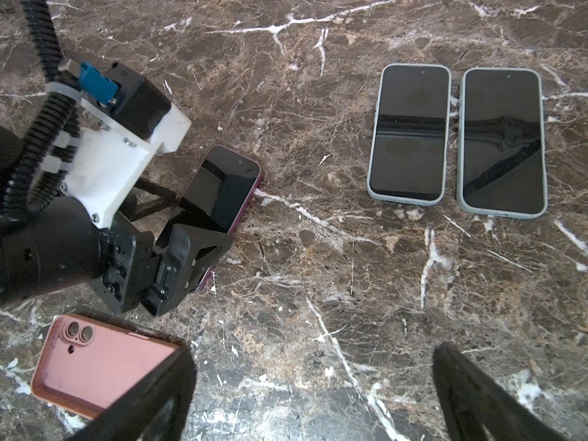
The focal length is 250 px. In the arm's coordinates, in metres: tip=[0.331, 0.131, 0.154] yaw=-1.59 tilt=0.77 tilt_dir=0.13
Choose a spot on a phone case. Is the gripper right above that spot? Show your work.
Phone case: at (88, 372)
Spot straight below the gripper: (334, 323)
Offset right in the picture ~ -0.249 m
Offset up in the picture ~ -0.044 m
Picture right, in the arm's axes = (cos(yaw), sin(yaw)) = (cos(-1.59), sin(-1.59)) = (-0.019, -1.000)
Picture up, in the arm's axes = (-sin(yaw), cos(yaw)) = (1.000, -0.019)
Move = offset right * picture right + offset up * picture up = -0.249 * (-0.019, -1.000) + (-0.044) * (1.000, -0.019) = (-0.039, 0.250) m
Target = tip + move = (0.331, 0.131) + (-0.039, 0.250) = (0.292, 0.381) m
Distance to move = sqrt((-0.039)**2 + 0.250**2) = 0.253 m
Lined up (within 0.02 m)? 0.253 >= 0.02, so no
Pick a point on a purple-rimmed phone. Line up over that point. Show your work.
Purple-rimmed phone: at (220, 190)
Spot straight below the gripper: (334, 323)
Offset right in the picture ~ -0.124 m
Offset up in the picture ~ 0.131 m
Picture right, in the arm's axes = (cos(yaw), sin(yaw)) = (cos(-1.59), sin(-1.59)) = (-0.019, -1.000)
Picture up, in the arm's axes = (-sin(yaw), cos(yaw)) = (1.000, -0.019)
Move = offset right * picture right + offset up * picture up = -0.124 * (-0.019, -1.000) + 0.131 * (1.000, -0.019) = (0.133, 0.122) m
Target = tip + move = (0.331, 0.131) + (0.133, 0.122) = (0.464, 0.253) m
Distance to move = sqrt(0.133**2 + 0.122**2) = 0.180 m
Lined up before the move (within 0.02 m)? 0.180 >= 0.02, so no
